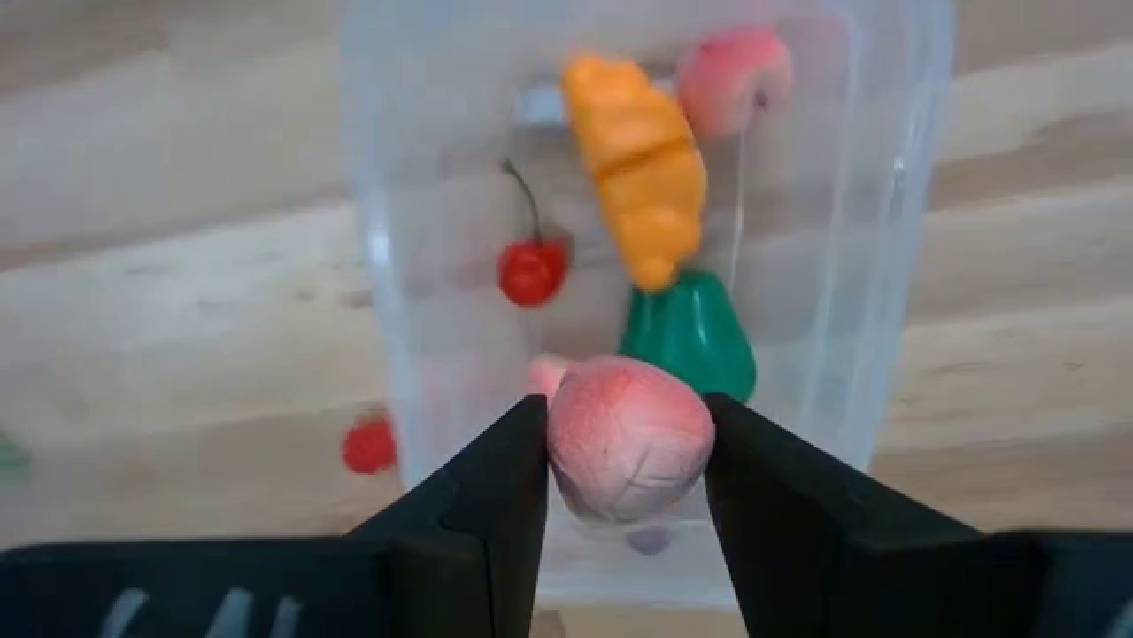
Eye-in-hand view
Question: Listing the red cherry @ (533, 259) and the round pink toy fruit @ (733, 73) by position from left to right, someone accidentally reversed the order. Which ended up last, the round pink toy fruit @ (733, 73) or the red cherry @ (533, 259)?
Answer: The red cherry

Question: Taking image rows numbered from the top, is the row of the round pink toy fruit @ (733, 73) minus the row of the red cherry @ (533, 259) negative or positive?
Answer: Negative

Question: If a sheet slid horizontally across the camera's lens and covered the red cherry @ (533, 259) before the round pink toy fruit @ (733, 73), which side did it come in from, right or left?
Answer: Left

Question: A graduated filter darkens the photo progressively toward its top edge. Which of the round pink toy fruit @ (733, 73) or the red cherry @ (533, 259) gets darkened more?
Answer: The round pink toy fruit

